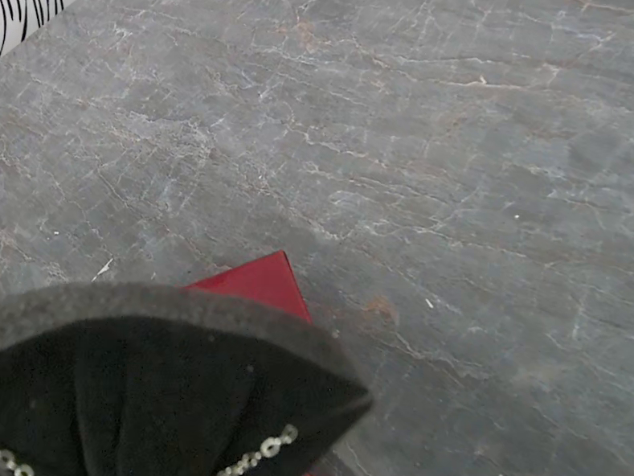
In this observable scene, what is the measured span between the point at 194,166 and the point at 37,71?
240 mm

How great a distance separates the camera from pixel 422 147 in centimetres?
39.5

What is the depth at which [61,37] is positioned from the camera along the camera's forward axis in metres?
0.53

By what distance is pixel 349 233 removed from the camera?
363 millimetres

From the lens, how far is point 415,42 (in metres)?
0.45

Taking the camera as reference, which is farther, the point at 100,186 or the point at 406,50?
the point at 406,50

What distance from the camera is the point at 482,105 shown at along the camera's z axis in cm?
40.9

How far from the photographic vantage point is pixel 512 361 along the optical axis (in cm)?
31.6

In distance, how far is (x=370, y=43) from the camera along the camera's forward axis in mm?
456

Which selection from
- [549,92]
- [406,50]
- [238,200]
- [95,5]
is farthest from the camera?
[95,5]

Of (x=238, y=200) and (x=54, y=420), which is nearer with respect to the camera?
(x=54, y=420)

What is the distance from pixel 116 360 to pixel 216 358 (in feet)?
0.05

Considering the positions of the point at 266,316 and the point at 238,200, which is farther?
the point at 238,200

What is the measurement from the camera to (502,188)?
37.2 centimetres

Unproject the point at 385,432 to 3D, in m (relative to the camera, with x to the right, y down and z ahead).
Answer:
(0.029, 0.091, 0.299)

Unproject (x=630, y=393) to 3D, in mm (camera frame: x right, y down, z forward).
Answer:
(132, 66, 307)

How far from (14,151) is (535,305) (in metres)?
0.41

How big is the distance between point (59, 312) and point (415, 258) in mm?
295

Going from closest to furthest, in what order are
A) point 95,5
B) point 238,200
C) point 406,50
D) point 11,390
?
point 11,390 → point 238,200 → point 406,50 → point 95,5

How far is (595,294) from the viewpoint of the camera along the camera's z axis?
1.093ft

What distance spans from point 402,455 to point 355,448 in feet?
0.07

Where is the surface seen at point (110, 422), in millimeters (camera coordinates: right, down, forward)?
(-30, 25, 74)

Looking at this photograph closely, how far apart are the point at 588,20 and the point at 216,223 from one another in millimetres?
280
